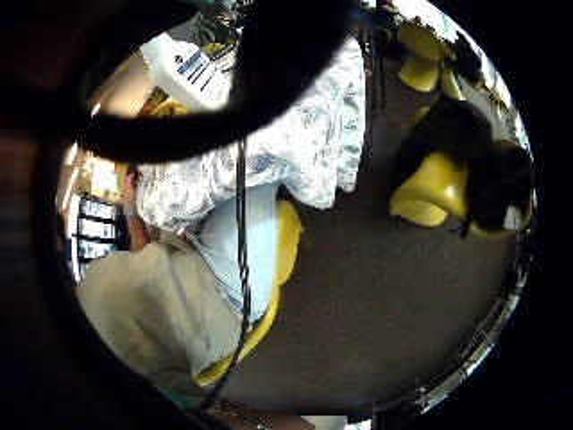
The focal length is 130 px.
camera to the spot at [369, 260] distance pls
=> Close to 64.4 centimetres.
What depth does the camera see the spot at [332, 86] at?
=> 12.7 centimetres or so.
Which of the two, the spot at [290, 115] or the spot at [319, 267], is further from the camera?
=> I'd go with the spot at [319, 267].
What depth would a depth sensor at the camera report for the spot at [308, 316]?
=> 68.5 centimetres, roughly.
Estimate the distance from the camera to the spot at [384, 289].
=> Roughly 57.0 centimetres from the viewpoint.
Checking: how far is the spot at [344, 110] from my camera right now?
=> Maybe 19.6 centimetres.
